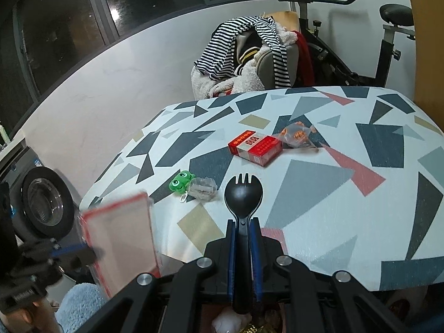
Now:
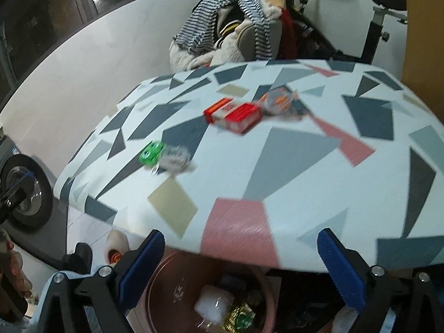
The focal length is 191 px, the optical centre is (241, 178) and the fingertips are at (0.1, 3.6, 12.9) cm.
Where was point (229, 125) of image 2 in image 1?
[252, 158]
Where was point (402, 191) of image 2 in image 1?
[408, 217]
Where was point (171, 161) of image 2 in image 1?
[199, 190]
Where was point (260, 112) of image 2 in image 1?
[280, 145]
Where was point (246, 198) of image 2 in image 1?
[268, 226]
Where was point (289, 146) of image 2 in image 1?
[306, 178]
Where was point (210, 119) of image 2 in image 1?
[235, 151]
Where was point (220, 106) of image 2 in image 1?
[244, 139]
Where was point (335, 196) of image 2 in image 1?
[346, 224]
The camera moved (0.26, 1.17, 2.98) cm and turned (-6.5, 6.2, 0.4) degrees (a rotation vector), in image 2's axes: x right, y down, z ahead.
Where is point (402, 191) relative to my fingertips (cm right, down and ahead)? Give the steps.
Match in image 1: (408, 217)
Lens distortion: too large to triangulate
Depth ≈ 16.9 cm
Right of the camera ≈ 19.3 cm
Down from the camera ≈ 1.6 cm
Offset = (right, down, depth) − fingertips = (19.3, 1.6, 16.9) − (0.1, 3.6, 12.9) = (19.2, -2.0, 4.0) cm
Between the fingers? no
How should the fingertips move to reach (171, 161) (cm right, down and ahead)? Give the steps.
Match in image 1: (199, 190)
Lens distortion: small
Corrected for the turn = (199, 190) rotated by (6.5, -6.2, -0.4) degrees = (177, 169)
Parallax in y = 169 − 161 = 8 px, too small to triangulate
Depth ≈ 25.7 cm
Right of the camera ≈ -10.0 cm
Down from the camera ≈ -2.4 cm
Offset = (right, down, depth) − fingertips = (-10.0, -2.4, 25.7) − (0.1, 3.6, 12.9) = (-10.1, -6.0, 12.8) cm
Between the fingers? no
